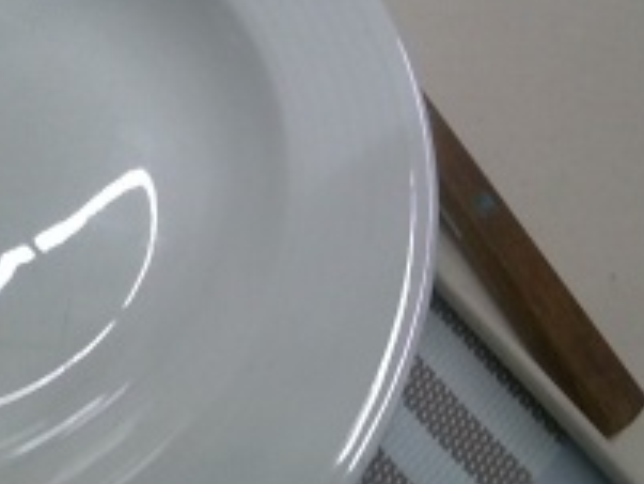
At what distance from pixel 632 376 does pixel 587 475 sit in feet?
0.087

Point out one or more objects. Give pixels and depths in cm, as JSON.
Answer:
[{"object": "tray", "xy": [610, 30], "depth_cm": 22.0}, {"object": "fork", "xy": [533, 296], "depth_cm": 16.9}]

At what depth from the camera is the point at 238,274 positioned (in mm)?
149

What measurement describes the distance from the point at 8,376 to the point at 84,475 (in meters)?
0.029

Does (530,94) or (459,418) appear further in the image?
(530,94)

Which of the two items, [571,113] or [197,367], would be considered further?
[571,113]

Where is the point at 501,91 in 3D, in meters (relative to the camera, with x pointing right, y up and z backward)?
(0.052, 0.044, -0.204)

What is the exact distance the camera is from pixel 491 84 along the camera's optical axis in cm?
20.4

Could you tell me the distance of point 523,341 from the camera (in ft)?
0.563

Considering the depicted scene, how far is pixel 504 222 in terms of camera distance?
0.174m

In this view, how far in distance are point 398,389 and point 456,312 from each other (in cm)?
5.3

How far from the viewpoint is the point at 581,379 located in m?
0.165

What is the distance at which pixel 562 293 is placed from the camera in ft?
0.560

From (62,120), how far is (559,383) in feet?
0.441

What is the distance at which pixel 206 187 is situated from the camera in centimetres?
16.1

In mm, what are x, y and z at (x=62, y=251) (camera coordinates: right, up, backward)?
(-58, -2, -152)

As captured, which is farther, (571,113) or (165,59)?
(571,113)

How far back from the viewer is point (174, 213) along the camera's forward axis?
16.0 centimetres
